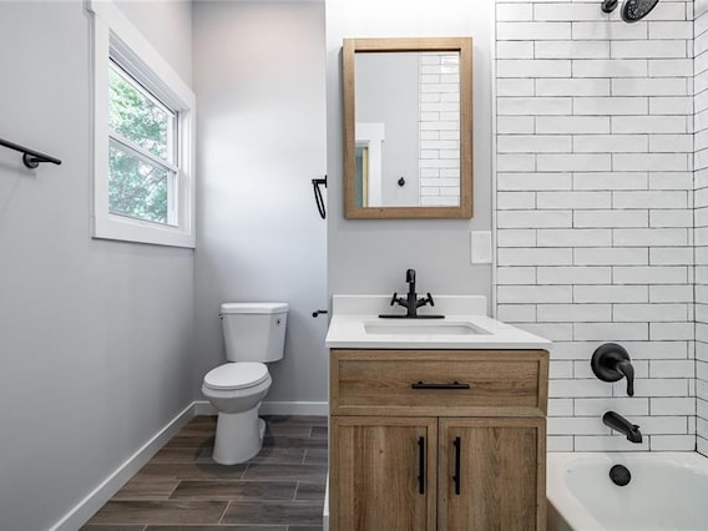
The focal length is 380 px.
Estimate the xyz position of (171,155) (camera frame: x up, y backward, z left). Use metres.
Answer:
(0.73, -2.47, 1.21)

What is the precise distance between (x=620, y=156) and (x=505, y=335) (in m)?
0.94

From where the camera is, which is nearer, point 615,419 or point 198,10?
point 615,419

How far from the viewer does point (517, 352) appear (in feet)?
3.58

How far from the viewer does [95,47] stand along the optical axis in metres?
1.61

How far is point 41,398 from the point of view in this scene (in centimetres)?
133

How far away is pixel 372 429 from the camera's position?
1.08 metres

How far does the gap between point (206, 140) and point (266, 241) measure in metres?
0.81

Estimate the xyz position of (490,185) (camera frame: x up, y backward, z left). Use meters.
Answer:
(0.33, -1.58, -0.57)

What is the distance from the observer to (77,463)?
1.50 metres

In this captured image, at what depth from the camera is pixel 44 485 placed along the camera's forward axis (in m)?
1.33

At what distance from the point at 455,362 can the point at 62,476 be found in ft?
5.02

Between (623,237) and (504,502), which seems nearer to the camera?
(504,502)

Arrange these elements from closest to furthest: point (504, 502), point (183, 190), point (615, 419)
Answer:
point (504, 502)
point (615, 419)
point (183, 190)

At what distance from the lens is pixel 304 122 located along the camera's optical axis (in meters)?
2.57

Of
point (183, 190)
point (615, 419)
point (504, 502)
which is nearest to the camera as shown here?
point (504, 502)

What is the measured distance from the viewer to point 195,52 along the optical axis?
257 cm

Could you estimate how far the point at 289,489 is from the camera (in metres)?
1.77

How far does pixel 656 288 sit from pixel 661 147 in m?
0.55

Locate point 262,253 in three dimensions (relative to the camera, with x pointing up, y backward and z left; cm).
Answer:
(8, -258, 63)

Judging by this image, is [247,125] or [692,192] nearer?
[692,192]

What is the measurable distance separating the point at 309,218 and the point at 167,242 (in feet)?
2.93

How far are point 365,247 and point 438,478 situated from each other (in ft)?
2.91
